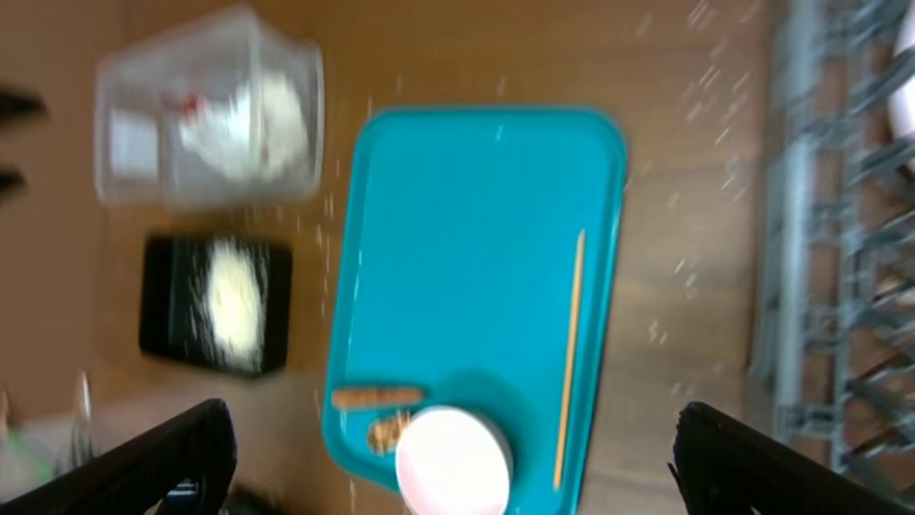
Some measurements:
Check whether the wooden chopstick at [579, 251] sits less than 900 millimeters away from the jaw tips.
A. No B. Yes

B.

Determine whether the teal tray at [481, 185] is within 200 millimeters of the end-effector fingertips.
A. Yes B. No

B.

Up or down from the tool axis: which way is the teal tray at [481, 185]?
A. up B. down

B.

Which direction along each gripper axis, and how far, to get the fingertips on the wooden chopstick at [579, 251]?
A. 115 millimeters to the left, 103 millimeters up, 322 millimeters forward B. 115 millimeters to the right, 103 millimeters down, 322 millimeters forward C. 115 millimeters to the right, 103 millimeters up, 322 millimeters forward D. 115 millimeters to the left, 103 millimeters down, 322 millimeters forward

B.

